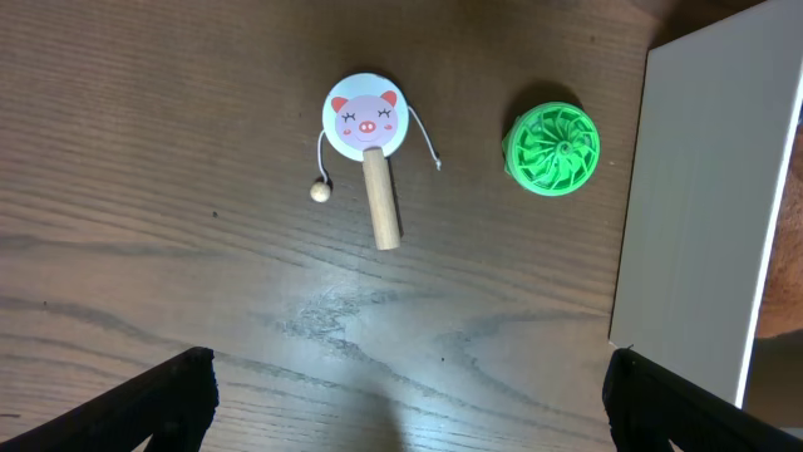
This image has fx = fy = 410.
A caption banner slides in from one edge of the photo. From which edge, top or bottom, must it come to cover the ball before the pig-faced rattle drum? bottom
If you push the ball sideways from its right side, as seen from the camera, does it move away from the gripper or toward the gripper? away from the gripper
